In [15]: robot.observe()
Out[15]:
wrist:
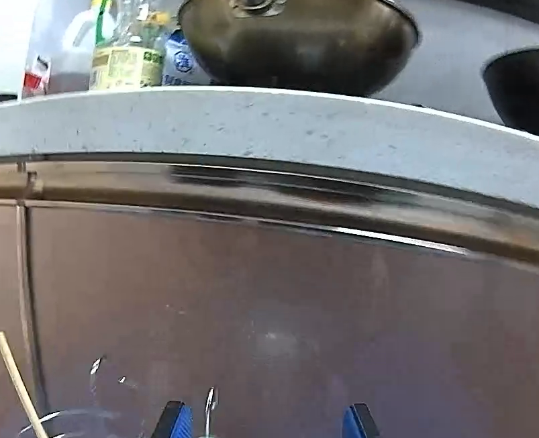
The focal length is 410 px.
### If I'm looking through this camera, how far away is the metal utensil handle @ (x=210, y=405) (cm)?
28.2 centimetres

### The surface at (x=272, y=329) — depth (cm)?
26.8 centimetres

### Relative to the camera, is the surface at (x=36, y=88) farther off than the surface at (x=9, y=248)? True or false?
true

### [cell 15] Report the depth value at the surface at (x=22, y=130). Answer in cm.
27.9 centimetres

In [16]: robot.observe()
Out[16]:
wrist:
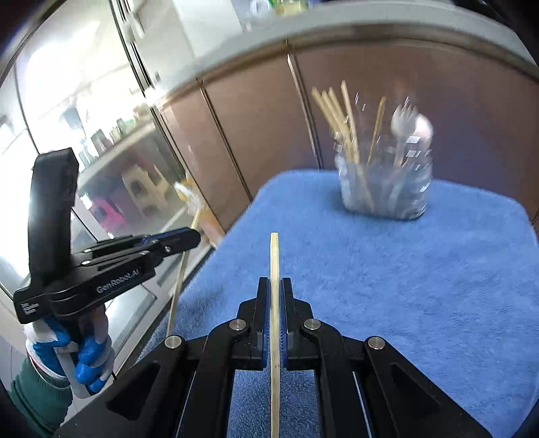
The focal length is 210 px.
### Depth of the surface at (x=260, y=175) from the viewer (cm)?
55.3 centimetres

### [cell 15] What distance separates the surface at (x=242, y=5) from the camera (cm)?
40.3 centimetres

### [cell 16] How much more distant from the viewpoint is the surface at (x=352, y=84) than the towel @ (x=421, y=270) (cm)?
6.4 centimetres

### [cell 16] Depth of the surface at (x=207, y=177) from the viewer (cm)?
68.8 centimetres

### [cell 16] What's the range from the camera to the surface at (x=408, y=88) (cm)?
22.1 centimetres

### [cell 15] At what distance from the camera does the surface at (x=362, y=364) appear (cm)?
25.9 centimetres

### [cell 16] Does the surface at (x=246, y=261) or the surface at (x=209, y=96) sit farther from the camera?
the surface at (x=209, y=96)

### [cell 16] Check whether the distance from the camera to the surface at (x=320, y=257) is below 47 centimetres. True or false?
true

